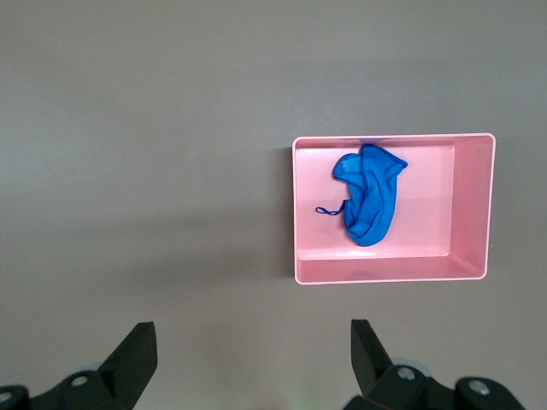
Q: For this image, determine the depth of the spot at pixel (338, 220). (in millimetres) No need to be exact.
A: 639
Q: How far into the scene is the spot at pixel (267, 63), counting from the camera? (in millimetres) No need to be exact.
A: 595
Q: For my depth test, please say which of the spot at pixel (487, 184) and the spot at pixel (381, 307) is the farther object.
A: spot at pixel (381, 307)
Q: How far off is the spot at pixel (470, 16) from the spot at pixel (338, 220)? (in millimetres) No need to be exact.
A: 435
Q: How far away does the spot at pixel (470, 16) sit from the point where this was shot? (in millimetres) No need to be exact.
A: 584
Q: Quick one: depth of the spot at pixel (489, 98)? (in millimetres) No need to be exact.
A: 605
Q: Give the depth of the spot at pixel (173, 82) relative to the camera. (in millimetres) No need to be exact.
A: 599
